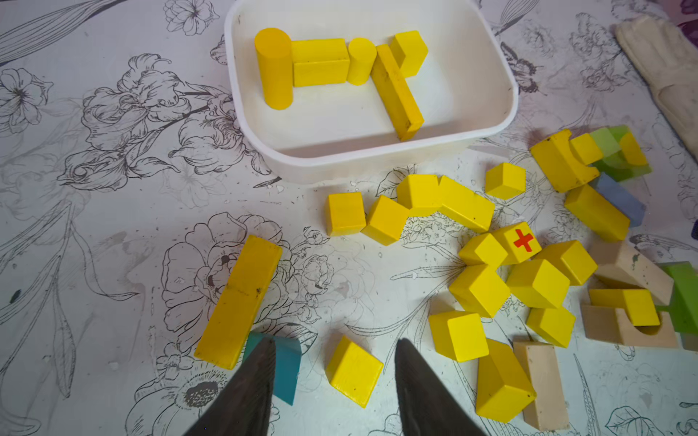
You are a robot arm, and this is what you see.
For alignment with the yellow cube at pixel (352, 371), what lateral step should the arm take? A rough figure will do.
1 cm to the right.
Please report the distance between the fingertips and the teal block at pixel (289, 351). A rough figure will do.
~9 cm.
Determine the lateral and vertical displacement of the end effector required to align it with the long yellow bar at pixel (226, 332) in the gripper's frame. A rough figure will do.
8 cm to the left and 7 cm down.
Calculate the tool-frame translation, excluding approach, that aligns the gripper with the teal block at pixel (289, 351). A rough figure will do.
3 cm to the left and 7 cm down.
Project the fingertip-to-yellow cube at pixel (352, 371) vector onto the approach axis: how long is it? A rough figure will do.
~5 cm.
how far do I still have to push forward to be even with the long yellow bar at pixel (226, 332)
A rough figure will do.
~6 cm.
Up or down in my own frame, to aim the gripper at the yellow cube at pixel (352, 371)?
Down.
